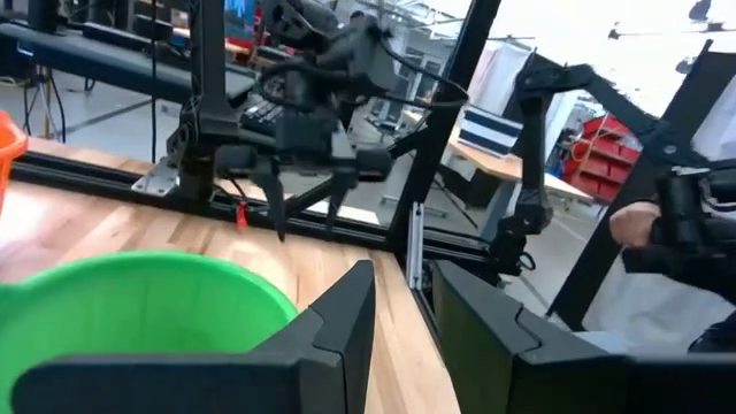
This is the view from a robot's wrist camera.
Input: How far is the orange basket at (16, 144) from the end effector fingertips? I need it in cm.
Output: The gap between the jaw tips and the orange basket at (16, 144) is about 41.9 cm.
Input: How far ahead along the tool axis is the green basket at (146, 300) from the TCP? I need it in cm.
Output: The gripper's remaining advance to be level with the green basket at (146, 300) is 13.0 cm.
Input: Relative to the hand, does the green basket at (146, 300) fall on the left or right?
Output: To bring the tool in line with the green basket at (146, 300), nudge it left.
Input: I'd like to know the vertical offset, gripper frame, from my fingers' line to the green basket at (146, 300). I need it in cm.
Output: The TCP, moving up or down in the tool frame to center on the green basket at (146, 300), needs to go 9.6 cm down.
